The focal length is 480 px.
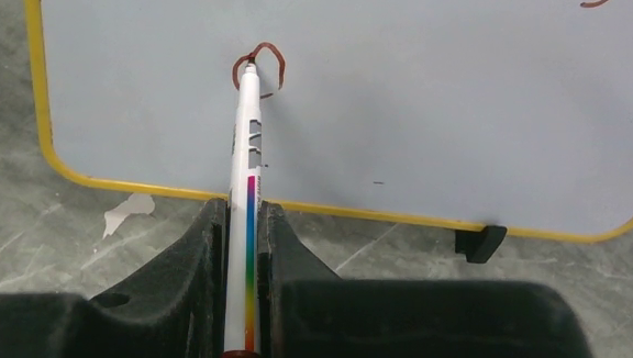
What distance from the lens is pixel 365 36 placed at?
205mm

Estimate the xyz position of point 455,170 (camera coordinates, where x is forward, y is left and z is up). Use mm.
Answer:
(267, -74, 5)

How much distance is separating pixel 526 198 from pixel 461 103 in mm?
87

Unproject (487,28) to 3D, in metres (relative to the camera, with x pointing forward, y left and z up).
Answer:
(0.209, -0.073, 0.065)

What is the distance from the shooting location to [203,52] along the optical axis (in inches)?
7.87

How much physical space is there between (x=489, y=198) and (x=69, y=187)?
9.45 inches

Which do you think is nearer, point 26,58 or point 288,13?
point 288,13

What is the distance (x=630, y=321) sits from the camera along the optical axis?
14.40 inches

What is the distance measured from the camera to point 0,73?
0.828ft

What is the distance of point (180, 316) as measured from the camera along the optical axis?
6.7cm

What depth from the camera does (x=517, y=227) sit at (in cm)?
30.6

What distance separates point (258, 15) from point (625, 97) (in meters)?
0.184

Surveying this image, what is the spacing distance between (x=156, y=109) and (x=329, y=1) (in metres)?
0.092

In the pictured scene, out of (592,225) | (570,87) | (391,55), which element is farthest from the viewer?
(592,225)

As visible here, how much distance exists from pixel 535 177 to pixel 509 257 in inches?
3.31

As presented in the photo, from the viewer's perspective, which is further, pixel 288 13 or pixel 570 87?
pixel 570 87

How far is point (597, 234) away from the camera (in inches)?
12.60

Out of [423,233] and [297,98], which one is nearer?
[297,98]

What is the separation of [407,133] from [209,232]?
152 millimetres

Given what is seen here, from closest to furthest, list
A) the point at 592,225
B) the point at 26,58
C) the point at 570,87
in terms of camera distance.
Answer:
the point at 570,87, the point at 26,58, the point at 592,225

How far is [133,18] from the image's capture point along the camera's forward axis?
185mm

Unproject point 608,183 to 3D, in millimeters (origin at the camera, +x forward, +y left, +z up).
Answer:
(288, -165, -2)

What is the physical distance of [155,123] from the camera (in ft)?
0.727
